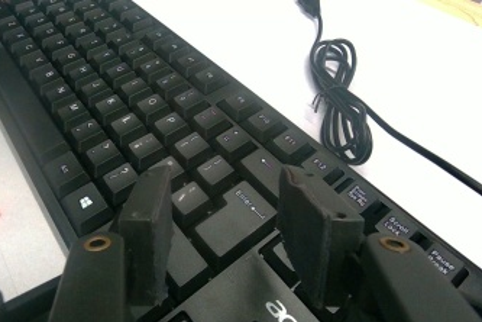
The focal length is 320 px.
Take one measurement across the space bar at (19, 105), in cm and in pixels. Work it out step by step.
True span ≈ 1.6 cm
Edge pixels: (10, 112), (34, 97)
Span in pixels = √((34 - 10)² + (112 - 97)²) = 28 px
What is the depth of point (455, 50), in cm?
24.9
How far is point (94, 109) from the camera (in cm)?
17.8
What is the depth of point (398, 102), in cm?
21.2
